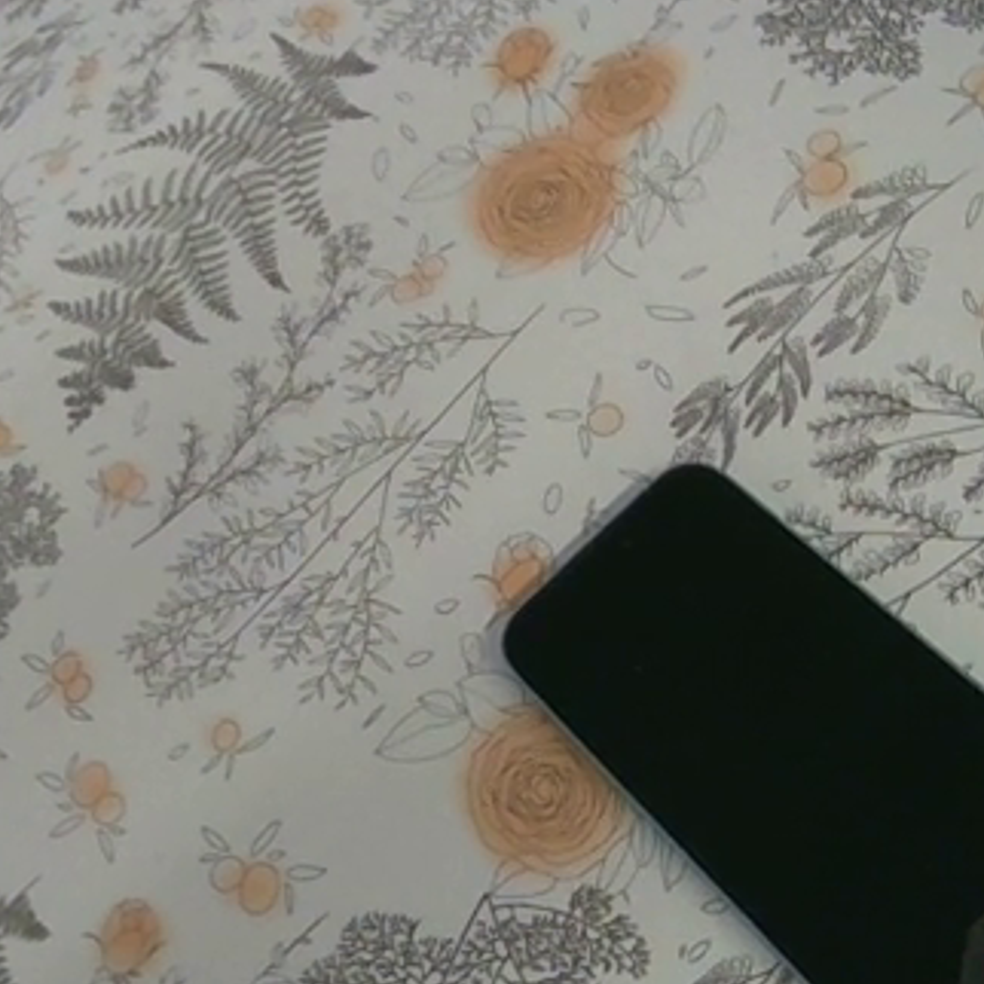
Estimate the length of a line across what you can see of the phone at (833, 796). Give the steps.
True span ~ 6.9 cm
Edge pixels: (728, 897), (961, 676)
Span in pixels = sqrt((961 - 728)**2 + (897 - 676)**2) = 321 px
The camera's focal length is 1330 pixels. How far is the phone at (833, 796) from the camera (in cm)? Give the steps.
Depth = focal length * true span / span in pixels = 1330 * 6.9 / 321 = 28.6 cm
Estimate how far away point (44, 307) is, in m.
0.455
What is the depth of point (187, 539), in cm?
38.9
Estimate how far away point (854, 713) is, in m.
0.290
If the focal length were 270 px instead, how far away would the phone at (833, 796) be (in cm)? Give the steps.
Depth = focal length * true span / span in pixels = 270 * 6.9 / 321 = 5.8 cm
